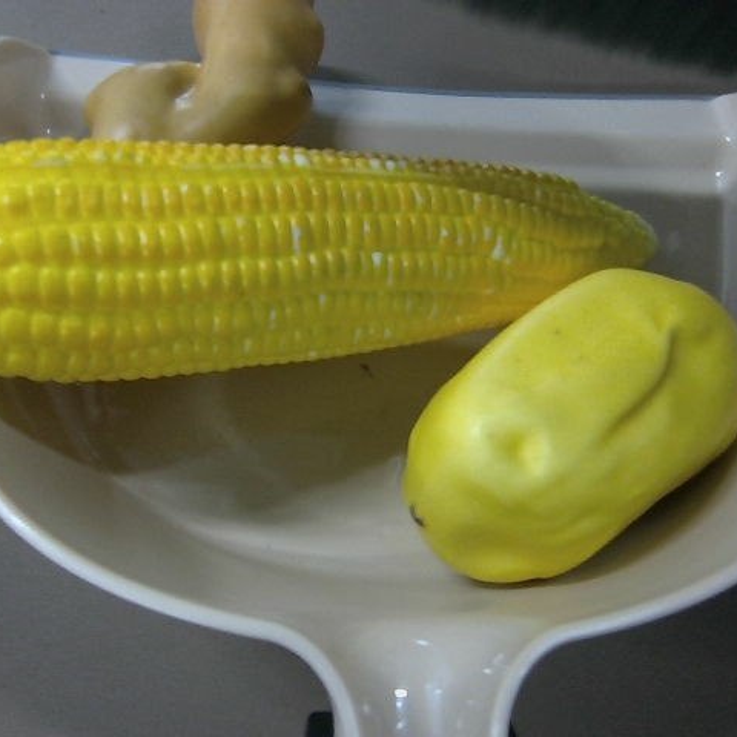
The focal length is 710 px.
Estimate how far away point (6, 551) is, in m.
0.210
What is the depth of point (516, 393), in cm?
15.4
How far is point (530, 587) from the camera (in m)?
0.168
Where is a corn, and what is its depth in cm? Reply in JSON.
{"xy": [91, 260], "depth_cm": 14.1}
